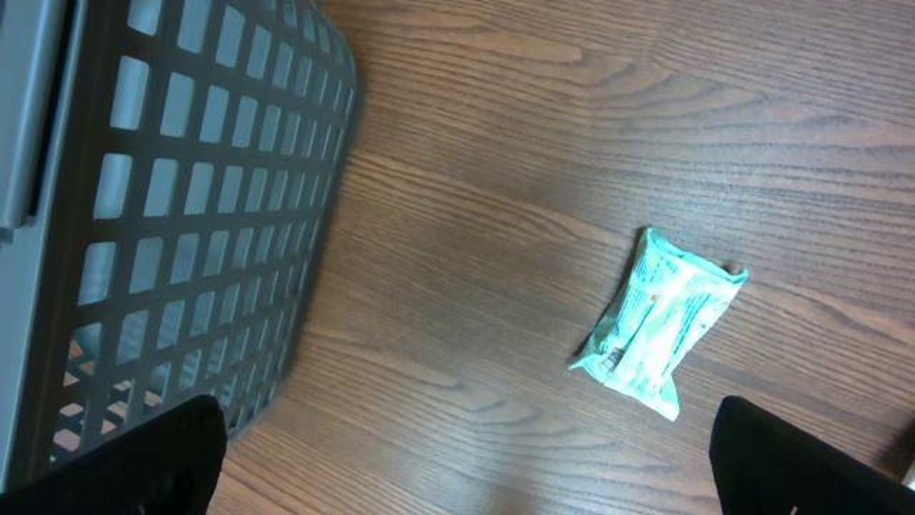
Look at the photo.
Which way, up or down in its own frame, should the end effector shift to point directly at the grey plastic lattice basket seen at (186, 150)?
up

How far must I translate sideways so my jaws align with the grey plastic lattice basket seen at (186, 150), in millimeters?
122 millimeters to the left

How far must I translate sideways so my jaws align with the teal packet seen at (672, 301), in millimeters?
157 millimeters to the right

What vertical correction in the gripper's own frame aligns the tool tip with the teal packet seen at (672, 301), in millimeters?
106 millimeters down

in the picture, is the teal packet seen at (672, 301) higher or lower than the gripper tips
higher

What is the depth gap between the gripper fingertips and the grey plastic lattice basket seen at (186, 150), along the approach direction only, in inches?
5.4 inches

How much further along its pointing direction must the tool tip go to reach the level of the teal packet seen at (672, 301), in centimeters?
22.3 centimeters

